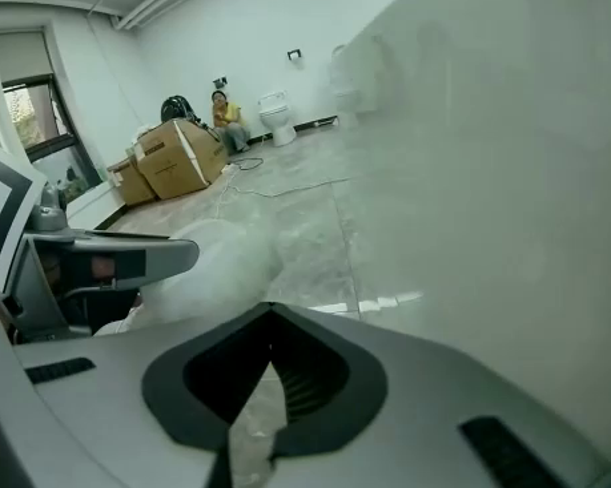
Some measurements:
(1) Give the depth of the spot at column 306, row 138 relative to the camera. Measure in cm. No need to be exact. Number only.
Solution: 207
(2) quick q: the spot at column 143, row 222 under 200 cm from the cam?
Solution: Yes.
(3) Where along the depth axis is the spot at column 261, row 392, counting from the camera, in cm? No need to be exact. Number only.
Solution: 42
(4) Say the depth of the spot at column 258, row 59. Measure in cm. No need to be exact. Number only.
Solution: 188
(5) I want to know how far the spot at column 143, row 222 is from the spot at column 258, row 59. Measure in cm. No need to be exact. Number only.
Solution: 245
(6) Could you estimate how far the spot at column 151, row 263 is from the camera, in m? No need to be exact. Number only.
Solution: 0.12
